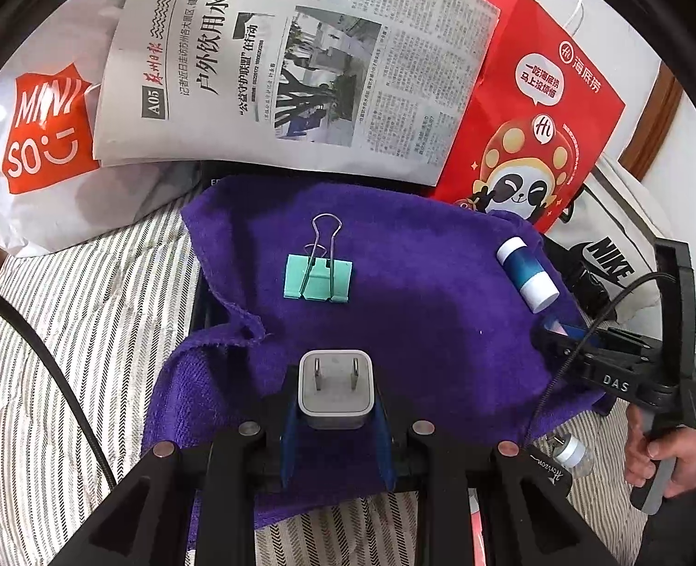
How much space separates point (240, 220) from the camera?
187 millimetres

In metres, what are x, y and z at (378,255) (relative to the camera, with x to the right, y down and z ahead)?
(0.025, -0.022, 0.227)

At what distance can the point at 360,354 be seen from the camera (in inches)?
4.09

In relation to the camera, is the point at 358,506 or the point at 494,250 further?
the point at 494,250

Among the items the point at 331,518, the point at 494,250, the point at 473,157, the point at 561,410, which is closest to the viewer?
the point at 331,518

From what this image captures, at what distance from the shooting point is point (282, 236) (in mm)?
205

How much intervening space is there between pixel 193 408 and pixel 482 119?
0.964 ft

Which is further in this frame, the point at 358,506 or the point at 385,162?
the point at 385,162

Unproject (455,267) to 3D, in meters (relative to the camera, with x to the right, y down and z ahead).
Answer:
(0.098, -0.015, 0.248)

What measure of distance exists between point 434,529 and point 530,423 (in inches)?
7.13

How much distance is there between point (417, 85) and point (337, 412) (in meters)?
0.224

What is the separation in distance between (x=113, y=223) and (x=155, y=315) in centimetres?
9.9

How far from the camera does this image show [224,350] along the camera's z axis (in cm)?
12.1

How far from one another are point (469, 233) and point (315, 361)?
0.758 ft

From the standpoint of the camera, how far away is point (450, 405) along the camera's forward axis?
0.521 feet

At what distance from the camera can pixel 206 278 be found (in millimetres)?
135

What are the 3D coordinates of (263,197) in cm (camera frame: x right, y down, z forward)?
(-6.3, -6.5, 20.1)

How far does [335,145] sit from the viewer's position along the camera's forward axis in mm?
190

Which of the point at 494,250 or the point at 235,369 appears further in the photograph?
the point at 494,250

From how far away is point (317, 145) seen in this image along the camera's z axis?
184 millimetres

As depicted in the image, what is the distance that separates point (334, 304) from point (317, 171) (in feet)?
0.342

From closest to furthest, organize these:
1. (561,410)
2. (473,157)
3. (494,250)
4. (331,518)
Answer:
(331,518), (561,410), (473,157), (494,250)

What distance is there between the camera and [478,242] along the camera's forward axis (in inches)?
10.79
